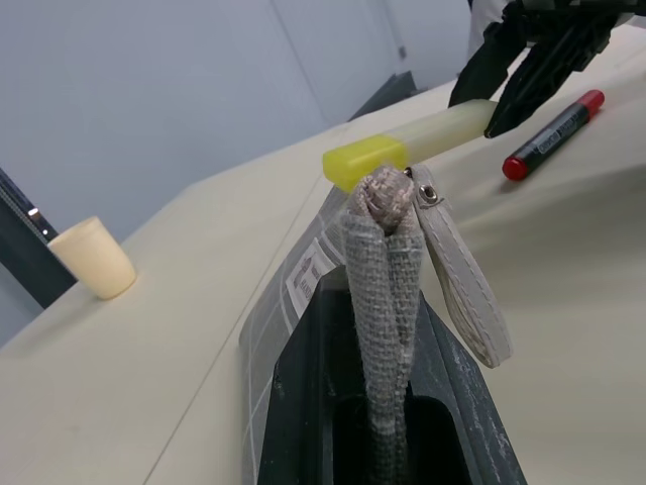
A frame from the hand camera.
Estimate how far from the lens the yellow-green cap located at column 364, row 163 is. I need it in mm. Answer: 192 mm.
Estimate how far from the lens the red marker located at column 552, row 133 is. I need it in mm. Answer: 289 mm.
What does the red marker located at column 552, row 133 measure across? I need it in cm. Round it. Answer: roughly 2 cm
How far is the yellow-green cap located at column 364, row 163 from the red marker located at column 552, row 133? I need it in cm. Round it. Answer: Approximately 18 cm.
